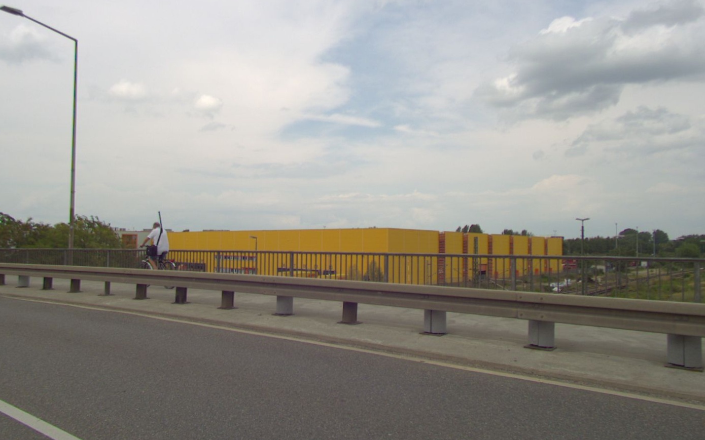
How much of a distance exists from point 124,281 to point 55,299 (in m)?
2.93

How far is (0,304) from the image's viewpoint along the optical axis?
8.91 meters

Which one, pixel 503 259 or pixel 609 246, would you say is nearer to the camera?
pixel 609 246

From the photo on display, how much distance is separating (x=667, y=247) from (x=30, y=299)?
11.3 metres

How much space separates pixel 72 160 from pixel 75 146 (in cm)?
51

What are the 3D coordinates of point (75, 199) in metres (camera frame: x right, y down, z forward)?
(-9.90, -0.71, 17.07)

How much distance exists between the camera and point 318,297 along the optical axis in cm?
933

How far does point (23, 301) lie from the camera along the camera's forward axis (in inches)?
371

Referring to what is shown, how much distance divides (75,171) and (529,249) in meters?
15.4

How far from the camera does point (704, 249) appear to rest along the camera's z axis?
301 inches

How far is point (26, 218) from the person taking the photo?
48008 millimetres

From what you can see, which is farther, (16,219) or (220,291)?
(16,219)

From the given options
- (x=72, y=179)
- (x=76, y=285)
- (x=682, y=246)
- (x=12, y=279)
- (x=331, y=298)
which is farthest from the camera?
(x=72, y=179)

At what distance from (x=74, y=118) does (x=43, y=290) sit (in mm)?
8492

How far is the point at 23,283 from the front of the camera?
40.4 ft

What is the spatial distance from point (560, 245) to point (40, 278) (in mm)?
13311

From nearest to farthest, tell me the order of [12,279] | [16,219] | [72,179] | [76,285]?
[76,285] < [12,279] < [72,179] < [16,219]

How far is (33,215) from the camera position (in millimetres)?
48496

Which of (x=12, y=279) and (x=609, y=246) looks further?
(x=12, y=279)

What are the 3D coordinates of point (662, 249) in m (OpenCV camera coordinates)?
(4.43, 0.43, 7.90)

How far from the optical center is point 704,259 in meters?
7.62

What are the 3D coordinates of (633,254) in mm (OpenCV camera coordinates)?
(4138, 510, 8094)

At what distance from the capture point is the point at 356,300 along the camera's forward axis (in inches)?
365
